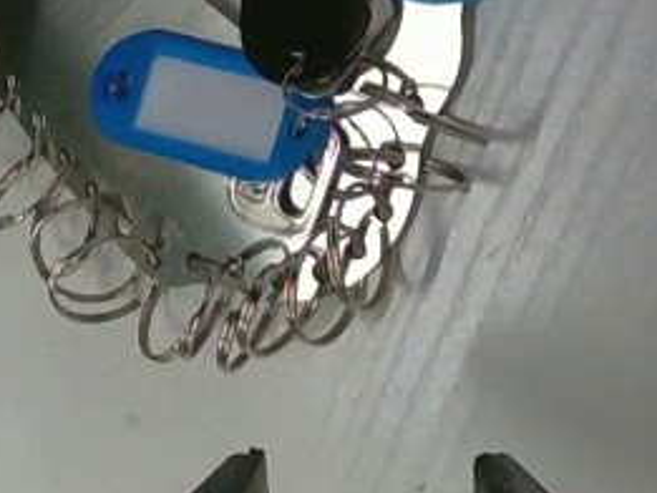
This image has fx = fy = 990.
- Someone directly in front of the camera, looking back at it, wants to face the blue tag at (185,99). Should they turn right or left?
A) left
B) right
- B
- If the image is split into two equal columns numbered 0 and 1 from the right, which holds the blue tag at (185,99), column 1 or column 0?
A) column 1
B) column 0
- A
